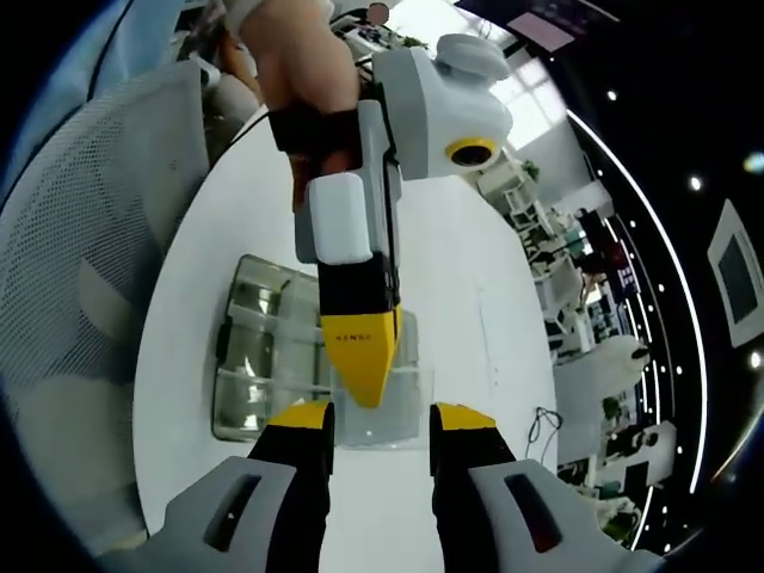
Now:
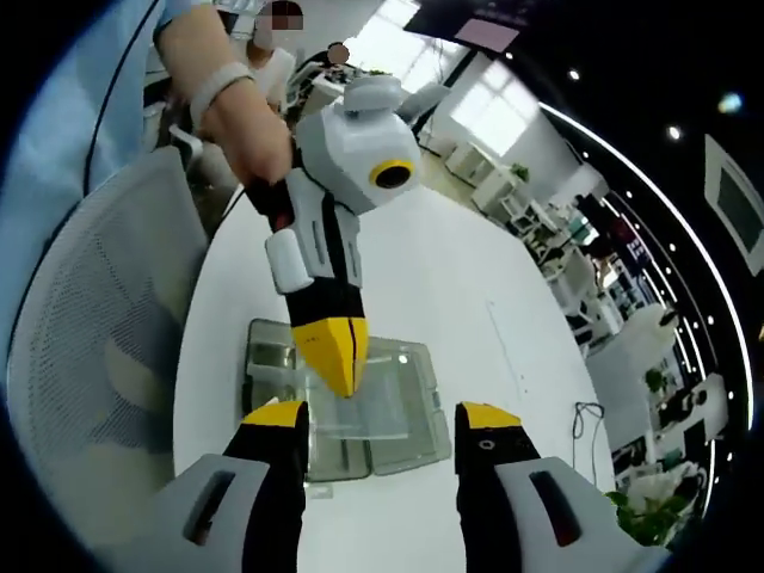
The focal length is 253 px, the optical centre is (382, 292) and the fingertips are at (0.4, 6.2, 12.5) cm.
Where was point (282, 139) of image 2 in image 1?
[347, 65]
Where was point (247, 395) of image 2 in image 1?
[224, 338]
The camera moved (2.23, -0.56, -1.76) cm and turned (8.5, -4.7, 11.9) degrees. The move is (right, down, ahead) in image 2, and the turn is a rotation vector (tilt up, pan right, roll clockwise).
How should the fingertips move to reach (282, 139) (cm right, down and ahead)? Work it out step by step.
Same point in image 1: (347, 65)
Lens distortion: too large to triangulate
Depth ≈ 13.6 cm
Right of the camera ≈ -6.7 cm
Down from the camera ≈ -10.2 cm
From the fingertips = (right, down, depth) - fingertips = (-6.7, -10.2, 13.6) - (0.4, 6.2, 12.5) = (-7.1, -16.4, 1.1) cm
Between the fingers? no
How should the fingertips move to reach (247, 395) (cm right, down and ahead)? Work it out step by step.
Same point in image 1: (224, 338)
Lens distortion: too large to triangulate
Depth ≈ 19.2 cm
Right of the camera ≈ -12.2 cm
Down from the camera ≈ 9.4 cm
From the fingertips = (right, down, depth) - fingertips = (-12.2, 9.4, 19.2) - (0.4, 6.2, 12.5) = (-12.6, 3.2, 6.7) cm
Between the fingers? no
